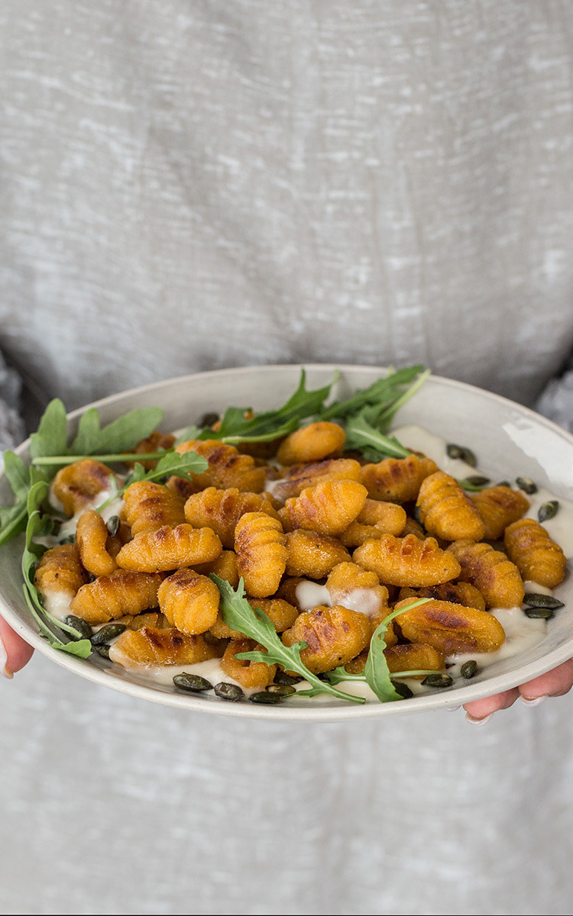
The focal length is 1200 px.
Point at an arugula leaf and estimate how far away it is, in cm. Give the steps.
Location: (27, 575)
Opposite edges: (31, 487), (60, 650)
Apparent span = sqrt((60 - 31)^2 + (650 - 487)^2) = 166 px
Real span ≈ 6.8 cm
Distance = focal length * real span / apparent span = 1200 * 6.8 / 166 = 49.2 cm
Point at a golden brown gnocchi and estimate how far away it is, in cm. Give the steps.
Location: (160, 647)
Opposite edges: (110, 647), (220, 649)
Apparent span = sqrt((220 - 110)^2 + (649 - 647)^2) = 110 px
Real span ≈ 4.2 cm
Distance = focal length * real span / apparent span = 1200 * 4.2 / 110 = 45.8 cm
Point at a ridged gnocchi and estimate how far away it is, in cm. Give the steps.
Location: (407, 560)
Opposite edges: (353, 553), (459, 568)
Apparent span = sqrt((459 - 353)^2 + (568 - 553)^2) = 107 px
Real span ≈ 4.2 cm
Distance = focal length * real span / apparent span = 1200 * 4.2 / 107 = 47.1 cm
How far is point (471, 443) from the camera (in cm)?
58.4
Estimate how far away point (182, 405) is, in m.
0.60
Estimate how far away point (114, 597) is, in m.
0.47
